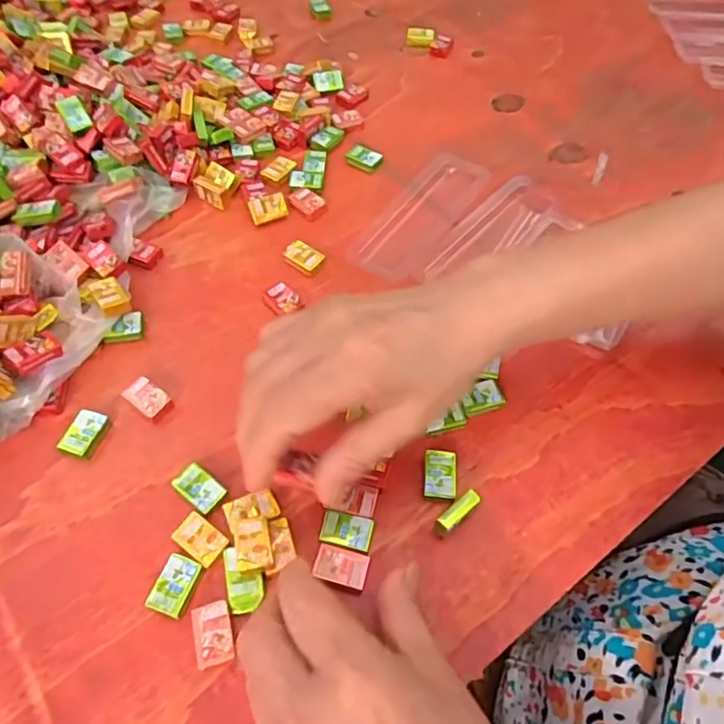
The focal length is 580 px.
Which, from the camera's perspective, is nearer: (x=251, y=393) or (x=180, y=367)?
(x=251, y=393)

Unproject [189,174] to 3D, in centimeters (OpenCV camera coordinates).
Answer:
(-12.4, -13.5, 41.7)

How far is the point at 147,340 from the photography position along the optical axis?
1.174 ft

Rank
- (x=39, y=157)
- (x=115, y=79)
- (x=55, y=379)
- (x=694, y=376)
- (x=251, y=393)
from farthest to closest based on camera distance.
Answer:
(x=115, y=79), (x=39, y=157), (x=694, y=376), (x=55, y=379), (x=251, y=393)

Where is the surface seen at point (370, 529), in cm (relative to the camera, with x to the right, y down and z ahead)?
(0.4, 8.4, 28.9)

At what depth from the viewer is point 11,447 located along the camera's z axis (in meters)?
0.312

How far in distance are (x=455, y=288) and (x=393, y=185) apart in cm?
20.3

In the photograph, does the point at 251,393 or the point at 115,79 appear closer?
the point at 251,393

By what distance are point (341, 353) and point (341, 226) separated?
0.201 metres

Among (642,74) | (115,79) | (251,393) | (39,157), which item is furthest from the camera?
(642,74)

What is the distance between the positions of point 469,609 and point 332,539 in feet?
0.240

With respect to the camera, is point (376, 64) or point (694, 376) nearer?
point (694, 376)

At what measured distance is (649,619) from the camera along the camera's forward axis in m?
0.301

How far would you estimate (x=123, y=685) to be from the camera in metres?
0.255

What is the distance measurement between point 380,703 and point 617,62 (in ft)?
1.887

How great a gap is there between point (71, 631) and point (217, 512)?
8.1 centimetres

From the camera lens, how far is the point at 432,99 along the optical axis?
1.652 feet

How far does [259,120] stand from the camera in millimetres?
454

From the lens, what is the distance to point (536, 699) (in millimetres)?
314

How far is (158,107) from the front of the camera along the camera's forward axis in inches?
17.63

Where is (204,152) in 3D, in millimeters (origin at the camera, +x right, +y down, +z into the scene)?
(-119, -159, 440)

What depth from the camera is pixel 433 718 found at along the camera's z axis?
0.192 meters

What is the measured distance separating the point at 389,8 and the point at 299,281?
0.366 m
